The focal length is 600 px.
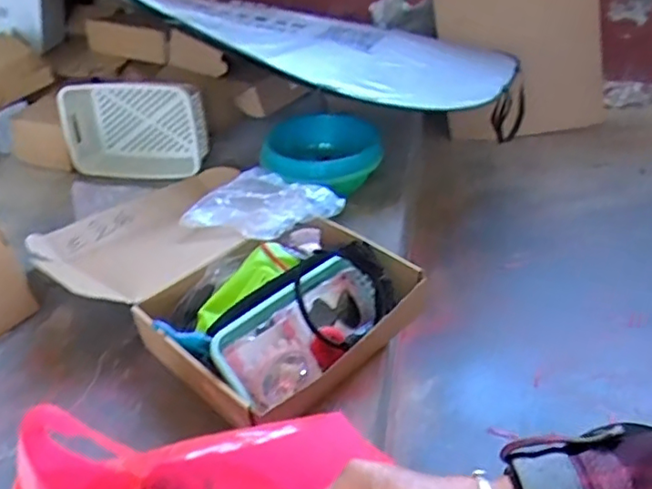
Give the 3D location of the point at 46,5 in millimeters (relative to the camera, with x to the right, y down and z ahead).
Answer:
(-770, -661, 1644)

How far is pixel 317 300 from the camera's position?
82.9 cm

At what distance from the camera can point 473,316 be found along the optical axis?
1217 mm

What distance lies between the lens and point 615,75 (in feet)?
5.96

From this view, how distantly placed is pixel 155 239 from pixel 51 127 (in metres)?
0.54

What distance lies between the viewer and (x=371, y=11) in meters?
2.08

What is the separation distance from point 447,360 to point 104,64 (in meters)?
1.24

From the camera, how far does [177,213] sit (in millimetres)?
1190

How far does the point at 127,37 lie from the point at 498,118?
100.0cm

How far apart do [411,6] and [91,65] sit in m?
1.07

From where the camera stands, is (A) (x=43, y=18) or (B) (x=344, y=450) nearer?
(B) (x=344, y=450)

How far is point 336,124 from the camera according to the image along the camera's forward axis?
4.078 feet

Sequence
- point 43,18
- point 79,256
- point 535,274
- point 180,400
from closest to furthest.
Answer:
point 180,400 < point 79,256 < point 535,274 < point 43,18

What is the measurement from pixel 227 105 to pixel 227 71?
8.4cm

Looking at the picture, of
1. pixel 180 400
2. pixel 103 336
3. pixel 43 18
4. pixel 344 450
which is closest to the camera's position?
pixel 344 450

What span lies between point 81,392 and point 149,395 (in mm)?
99

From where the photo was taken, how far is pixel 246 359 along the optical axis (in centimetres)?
75.0

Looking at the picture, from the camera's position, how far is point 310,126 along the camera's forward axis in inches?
51.87

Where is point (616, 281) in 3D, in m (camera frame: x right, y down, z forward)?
(0.598, 0.077, 1.225)

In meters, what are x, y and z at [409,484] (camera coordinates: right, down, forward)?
(0.044, 0.127, 0.318)

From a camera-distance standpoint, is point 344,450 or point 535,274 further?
point 535,274

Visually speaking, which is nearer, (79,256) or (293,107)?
(79,256)

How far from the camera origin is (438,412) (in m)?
0.99
